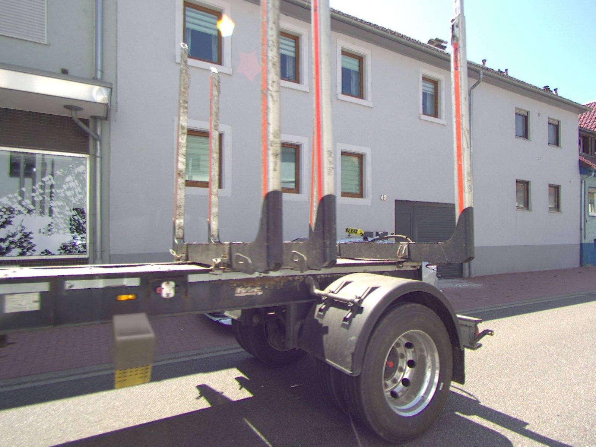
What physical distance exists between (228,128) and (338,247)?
8.63ft

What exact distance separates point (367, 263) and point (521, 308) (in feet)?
20.3

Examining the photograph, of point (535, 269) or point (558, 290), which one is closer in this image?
point (558, 290)

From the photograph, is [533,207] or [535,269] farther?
[533,207]

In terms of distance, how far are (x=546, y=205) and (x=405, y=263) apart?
1554 cm

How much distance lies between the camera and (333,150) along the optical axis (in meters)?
2.40

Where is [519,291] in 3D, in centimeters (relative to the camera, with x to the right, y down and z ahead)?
(569, 167, 934)

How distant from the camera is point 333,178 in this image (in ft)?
7.71

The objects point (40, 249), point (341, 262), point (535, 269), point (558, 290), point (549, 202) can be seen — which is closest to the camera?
point (341, 262)

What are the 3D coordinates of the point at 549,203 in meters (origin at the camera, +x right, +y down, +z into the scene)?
(11.11, -0.83, 16.09)

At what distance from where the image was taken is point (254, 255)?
349 centimetres

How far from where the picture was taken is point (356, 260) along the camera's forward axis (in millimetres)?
2733

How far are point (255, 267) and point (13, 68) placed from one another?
184cm

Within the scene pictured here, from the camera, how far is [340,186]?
94.6 inches

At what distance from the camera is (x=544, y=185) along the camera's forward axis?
1533 centimetres

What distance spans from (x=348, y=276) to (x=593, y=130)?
22.7m

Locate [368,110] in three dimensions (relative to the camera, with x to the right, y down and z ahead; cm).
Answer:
(51, -77, 261)

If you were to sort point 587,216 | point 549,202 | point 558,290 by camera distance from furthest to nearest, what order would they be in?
point 587,216
point 549,202
point 558,290

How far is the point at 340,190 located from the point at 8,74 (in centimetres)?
173

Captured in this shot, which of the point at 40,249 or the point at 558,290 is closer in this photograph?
the point at 40,249

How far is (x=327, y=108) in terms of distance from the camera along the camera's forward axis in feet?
8.02

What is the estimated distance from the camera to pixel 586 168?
1652 centimetres

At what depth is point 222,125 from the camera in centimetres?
439
